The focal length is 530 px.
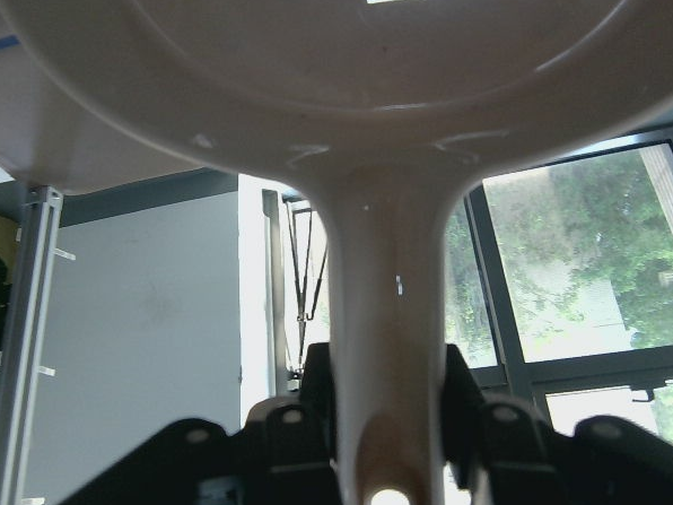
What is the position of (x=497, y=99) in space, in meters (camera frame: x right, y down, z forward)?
(0.049, -0.046, 0.159)

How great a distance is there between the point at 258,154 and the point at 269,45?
42mm

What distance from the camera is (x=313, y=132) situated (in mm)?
157

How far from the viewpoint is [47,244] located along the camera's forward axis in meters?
0.829

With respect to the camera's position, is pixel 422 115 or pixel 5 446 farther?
pixel 5 446

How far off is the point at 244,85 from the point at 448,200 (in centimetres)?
7.7

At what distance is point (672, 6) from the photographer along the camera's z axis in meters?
0.146

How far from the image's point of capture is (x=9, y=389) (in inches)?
31.37

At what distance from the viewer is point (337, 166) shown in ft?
0.474

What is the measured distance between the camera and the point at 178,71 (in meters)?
0.165

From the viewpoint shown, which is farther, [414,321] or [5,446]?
[5,446]

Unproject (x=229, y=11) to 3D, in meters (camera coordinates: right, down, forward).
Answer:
(-0.034, -0.077, 0.168)

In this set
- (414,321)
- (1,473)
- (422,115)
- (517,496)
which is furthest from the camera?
(1,473)

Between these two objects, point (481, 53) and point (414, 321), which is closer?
point (414, 321)

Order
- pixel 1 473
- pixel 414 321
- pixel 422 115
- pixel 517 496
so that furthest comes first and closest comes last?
1. pixel 1 473
2. pixel 422 115
3. pixel 414 321
4. pixel 517 496

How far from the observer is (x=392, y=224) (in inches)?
5.32

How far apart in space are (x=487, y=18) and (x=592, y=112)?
4.5cm

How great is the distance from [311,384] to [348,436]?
0.016 metres

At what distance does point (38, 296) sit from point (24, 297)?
0.065 feet

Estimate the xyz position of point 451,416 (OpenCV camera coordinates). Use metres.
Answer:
(0.028, 0.040, 0.129)

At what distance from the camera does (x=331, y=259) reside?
143 mm

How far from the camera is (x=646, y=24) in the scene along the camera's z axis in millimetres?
149

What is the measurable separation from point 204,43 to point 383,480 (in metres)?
0.139
